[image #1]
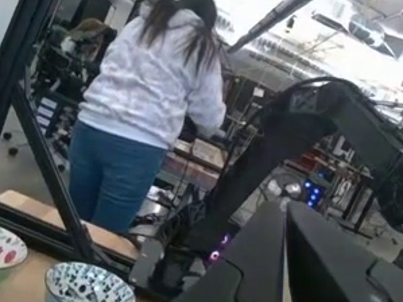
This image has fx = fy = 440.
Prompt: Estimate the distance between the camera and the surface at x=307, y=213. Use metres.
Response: Depth: 0.094 m.

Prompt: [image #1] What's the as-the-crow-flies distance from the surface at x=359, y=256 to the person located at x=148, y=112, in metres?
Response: Close to 1.384 m.

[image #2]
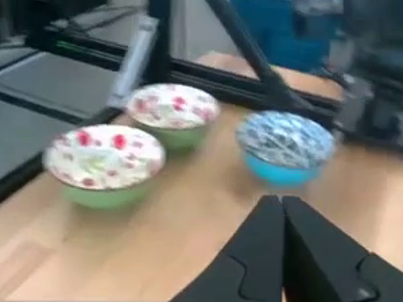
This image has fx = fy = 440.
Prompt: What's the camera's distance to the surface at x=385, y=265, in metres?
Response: 0.070 m or so.

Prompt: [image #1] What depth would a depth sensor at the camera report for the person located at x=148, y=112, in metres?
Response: I'd say 1.436 m.

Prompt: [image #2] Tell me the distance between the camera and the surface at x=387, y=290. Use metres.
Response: 0.062 m or so.

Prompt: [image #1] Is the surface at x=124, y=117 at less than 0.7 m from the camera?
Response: No

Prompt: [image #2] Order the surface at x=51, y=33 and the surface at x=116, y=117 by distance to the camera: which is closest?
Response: The nearer one is the surface at x=116, y=117.

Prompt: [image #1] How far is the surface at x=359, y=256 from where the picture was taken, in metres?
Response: Estimated at 0.073 m.

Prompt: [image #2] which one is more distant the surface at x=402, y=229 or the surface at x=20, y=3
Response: It's the surface at x=20, y=3.

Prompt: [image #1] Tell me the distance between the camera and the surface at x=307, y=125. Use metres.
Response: About 0.530 m.

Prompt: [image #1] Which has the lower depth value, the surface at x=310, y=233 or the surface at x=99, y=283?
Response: That's the surface at x=310, y=233.

